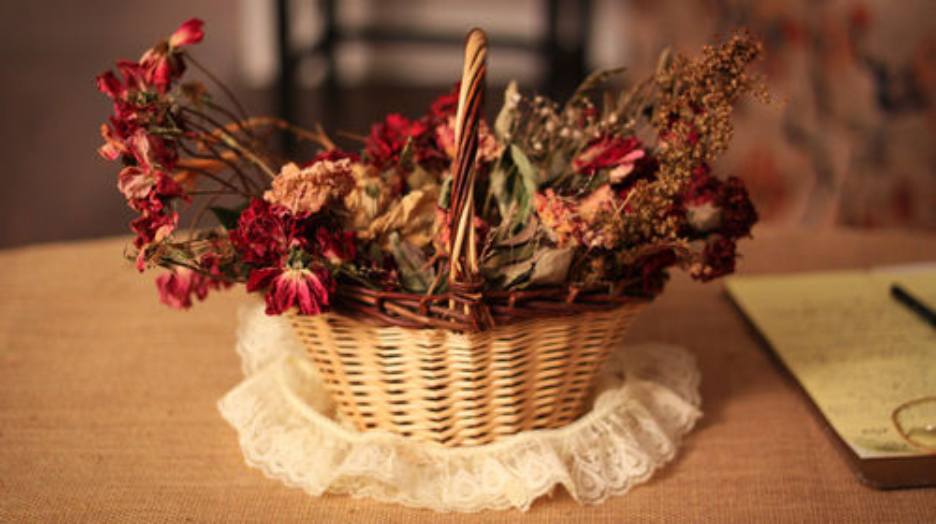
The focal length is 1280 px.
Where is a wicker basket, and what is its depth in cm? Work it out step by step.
Position in the image: (467, 334)
Opposite edges: (358, 427), (605, 289)
Size in pixels = sqrt((605 - 358)**2 + (427 - 289)**2) = 283 px
Physical size ~ 17.1 cm
Depth = focal length * physical size / size in pixels = 1280 * 17.1 / 283 = 77.3 cm
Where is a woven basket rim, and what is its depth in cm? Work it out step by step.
Position in the image: (489, 300)
Opposite edges: (332, 307), (658, 292)
Size in pixels = sqrt((658 - 332)**2 + (307 - 292)**2) = 326 px
Physical size ~ 18.7 cm
Depth = focal length * physical size / size in pixels = 1280 * 18.7 / 326 = 73.4 cm
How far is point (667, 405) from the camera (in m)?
0.856
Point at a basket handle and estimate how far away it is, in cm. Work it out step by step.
Position in the image: (465, 189)
Opposite edges: (472, 324), (476, 29)
Size in pixels = sqrt((476 - 472)**2 + (324 - 29)**2) = 295 px
Physical size ~ 16.2 cm
Depth = focal length * physical size / size in pixels = 1280 * 16.2 / 295 = 70.3 cm
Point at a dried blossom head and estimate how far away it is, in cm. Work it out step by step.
Position in the image: (311, 186)
Opposite edges: (264, 199), (352, 176)
Size in pixels = sqrt((352 - 264)**2 + (199 - 176)**2) = 91 px
Physical size ~ 5.2 cm
Depth = focal length * physical size / size in pixels = 1280 * 5.2 / 91 = 73.1 cm
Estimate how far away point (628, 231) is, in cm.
74.8
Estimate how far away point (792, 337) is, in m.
0.956
